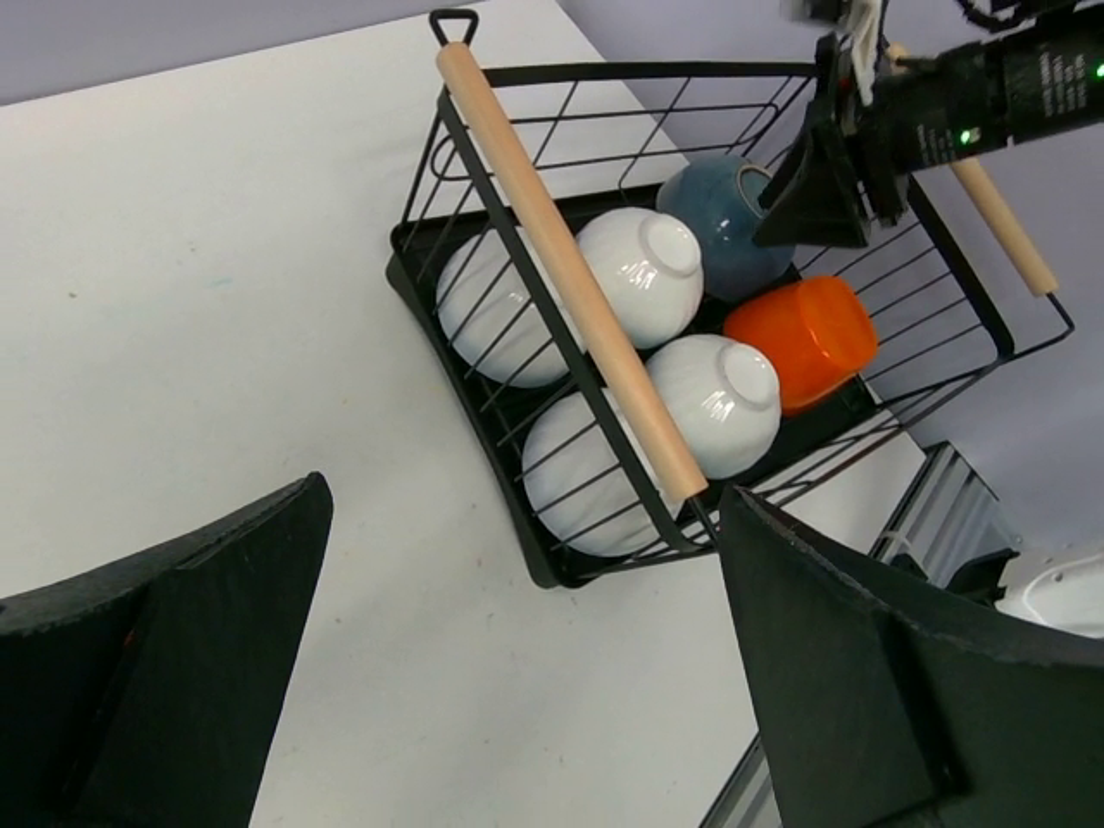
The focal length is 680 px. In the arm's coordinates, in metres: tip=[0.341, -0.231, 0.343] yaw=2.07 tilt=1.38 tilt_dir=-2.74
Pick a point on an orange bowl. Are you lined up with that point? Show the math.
Orange bowl: pixel (811, 326)
Spot straight below the gripper: (317, 664)
Offset right in the image ≈ 0.317 m
Offset up in the image ≈ 0.255 m
Image right, in the arm's axes = (cos(yaw), sin(yaw)) = (cos(2.07), sin(2.07)) = (-0.479, 0.878)
Image up, in the arm's axes = (-sin(yaw), cos(yaw)) = (-0.878, -0.479)
Move = offset right · image right + offset up · image up = 0.317 · (-0.479, 0.878) + 0.255 · (-0.878, -0.479) = (-0.376, 0.156) m
New position = tip + move = (0.341, -0.231) + (-0.376, 0.156) = (-0.035, -0.075) m
Distance to move = √((-0.376)² + 0.156²) = 0.407 m
Lined up (within 0.02 m)? 0.407 ≥ 0.02, so no
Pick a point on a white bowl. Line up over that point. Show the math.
White bowl: pixel (642, 254)
Spot straight below the gripper: (317, 664)
Offset right in the image ≈ 0.173 m
Offset up in the image ≈ 0.288 m
Image right, in the arm's axes = (cos(yaw), sin(yaw)) = (cos(2.07), sin(2.07)) = (-0.479, 0.878)
Image up, in the arm's axes = (-sin(yaw), cos(yaw)) = (-0.878, -0.479)
Move = offset right · image right + offset up · image up = 0.173 · (-0.479, 0.878) + 0.288 · (-0.878, -0.479) = (-0.336, 0.014) m
New position = tip + move = (0.341, -0.231) + (-0.336, 0.014) = (0.005, -0.217) m
Distance to move = √((-0.336)² + 0.014²) = 0.336 m
Lined up before the move (within 0.02 m)? 0.336 ≥ 0.02, so no
